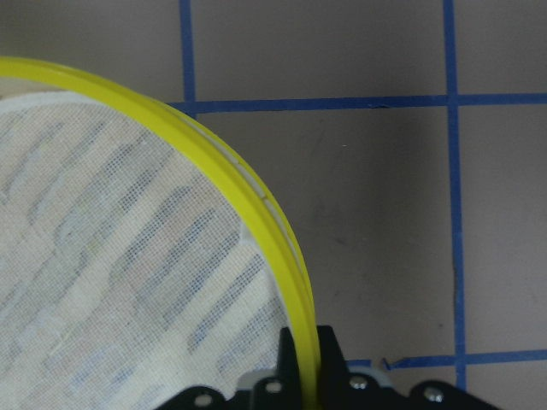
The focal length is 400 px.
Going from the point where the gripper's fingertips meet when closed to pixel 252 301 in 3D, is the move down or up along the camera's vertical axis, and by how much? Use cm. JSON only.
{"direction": "up", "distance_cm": 2.2}

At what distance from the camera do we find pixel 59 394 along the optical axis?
166 millimetres

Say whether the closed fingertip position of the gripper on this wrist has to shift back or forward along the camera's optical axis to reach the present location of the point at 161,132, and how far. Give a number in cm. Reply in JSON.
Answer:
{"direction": "back", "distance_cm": 4.6}

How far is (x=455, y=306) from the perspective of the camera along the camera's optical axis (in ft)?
1.198

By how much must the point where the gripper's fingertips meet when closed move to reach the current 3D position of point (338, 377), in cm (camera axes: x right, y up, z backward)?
(0.7, 0.8, 4.3)

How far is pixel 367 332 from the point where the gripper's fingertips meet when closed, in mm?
223

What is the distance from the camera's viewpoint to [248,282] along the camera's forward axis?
15.0 centimetres

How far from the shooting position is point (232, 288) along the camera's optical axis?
0.497 ft

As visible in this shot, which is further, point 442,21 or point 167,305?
point 442,21

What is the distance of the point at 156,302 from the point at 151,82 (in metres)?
0.246

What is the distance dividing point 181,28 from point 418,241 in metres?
0.285

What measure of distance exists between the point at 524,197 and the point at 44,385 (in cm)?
39.1

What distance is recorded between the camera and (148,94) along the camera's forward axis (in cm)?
34.8

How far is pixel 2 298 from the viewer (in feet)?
0.535

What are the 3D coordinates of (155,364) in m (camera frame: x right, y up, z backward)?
(-0.051, -0.067, -0.163)

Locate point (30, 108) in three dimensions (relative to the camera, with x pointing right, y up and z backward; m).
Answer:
(-0.090, 0.034, -0.142)

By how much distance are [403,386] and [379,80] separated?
282 mm

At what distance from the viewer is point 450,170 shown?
0.361m

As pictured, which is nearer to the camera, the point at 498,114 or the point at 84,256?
the point at 84,256

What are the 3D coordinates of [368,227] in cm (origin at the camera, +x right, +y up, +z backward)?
(8.2, -2.3, -36.0)

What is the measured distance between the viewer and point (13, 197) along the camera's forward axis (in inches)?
6.18

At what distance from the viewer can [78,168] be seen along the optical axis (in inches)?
5.94

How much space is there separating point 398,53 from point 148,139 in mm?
286

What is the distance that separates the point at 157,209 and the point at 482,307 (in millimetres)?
333

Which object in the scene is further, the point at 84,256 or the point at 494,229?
the point at 494,229
